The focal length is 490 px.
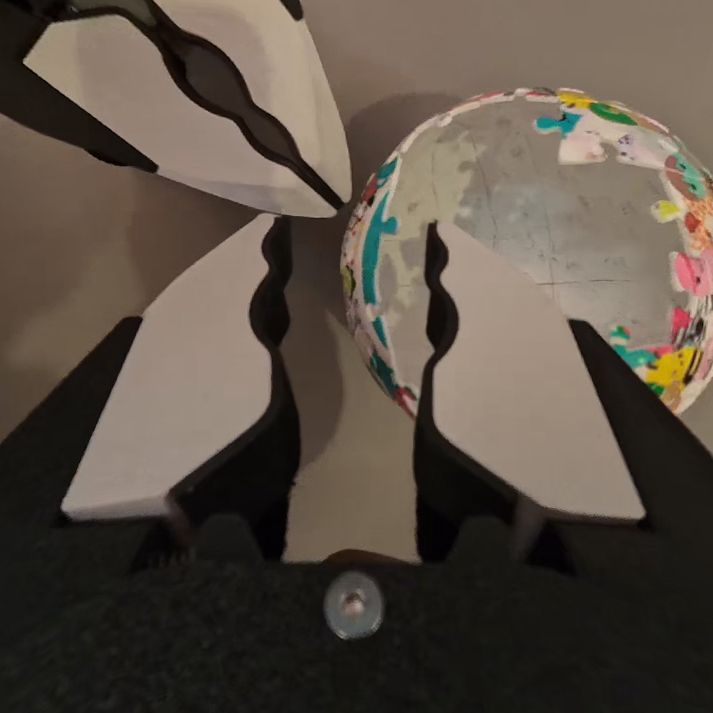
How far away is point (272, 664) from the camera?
51 mm

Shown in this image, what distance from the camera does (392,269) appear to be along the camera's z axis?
5.58 inches

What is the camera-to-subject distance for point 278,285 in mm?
101

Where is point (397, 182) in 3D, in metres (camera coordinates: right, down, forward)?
(0.012, -0.054, 0.142)

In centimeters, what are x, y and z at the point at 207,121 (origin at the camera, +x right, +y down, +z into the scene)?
(-4.2, -6.7, 12.8)

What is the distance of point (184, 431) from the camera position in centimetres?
7.4

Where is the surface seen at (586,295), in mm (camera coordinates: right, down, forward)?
(57, -17, 121)

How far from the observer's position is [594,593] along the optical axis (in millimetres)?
56

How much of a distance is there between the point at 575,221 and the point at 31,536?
122mm

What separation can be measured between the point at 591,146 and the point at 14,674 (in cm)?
14.0

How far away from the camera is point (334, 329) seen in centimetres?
25.2

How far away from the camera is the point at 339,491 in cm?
27.3

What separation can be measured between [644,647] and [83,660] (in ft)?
0.17

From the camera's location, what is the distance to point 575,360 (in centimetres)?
8.5

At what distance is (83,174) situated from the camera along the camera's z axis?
233 millimetres
